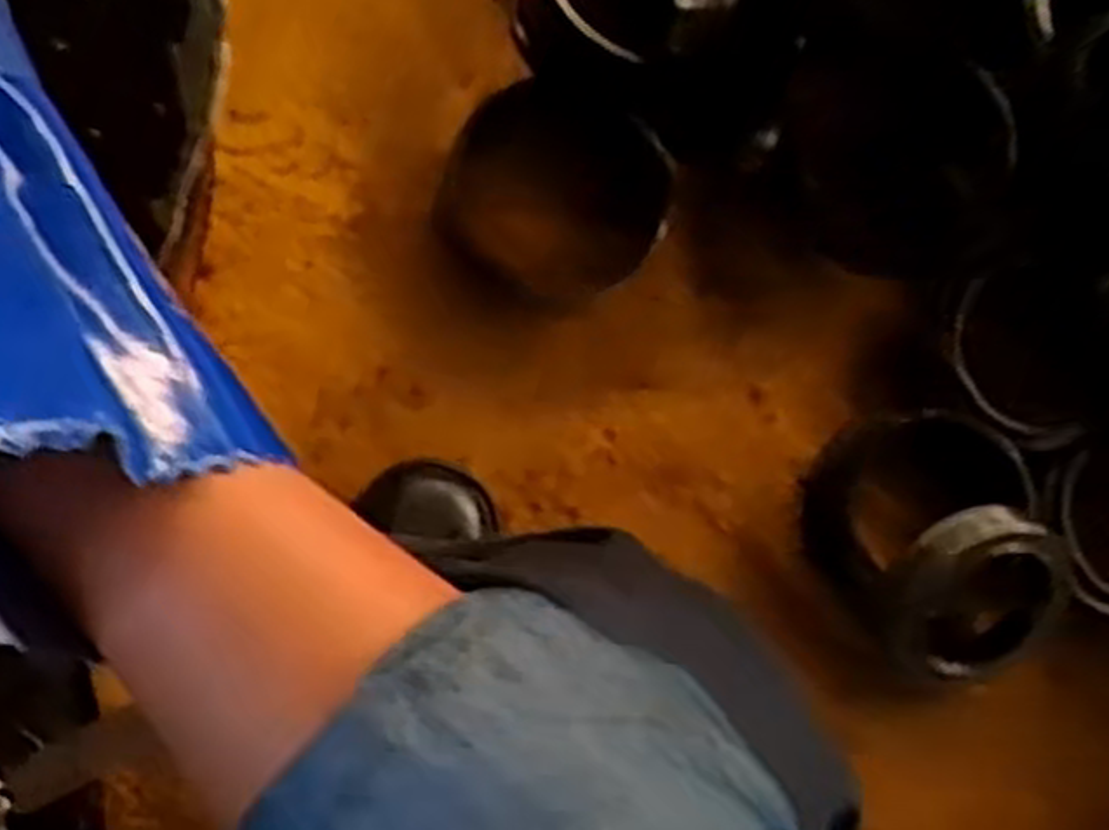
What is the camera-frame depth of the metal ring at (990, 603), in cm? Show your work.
Edges: (895, 594), (1068, 594)
Real size parallel to the image plane ~ 9.6 cm
Apparent size = 1068 - 895 = 173 px
Focal length ~ 1370 px
Distance from the camera = focal length * real size / apparent size = 1370 * 9.6 / 173 = 76.0 cm
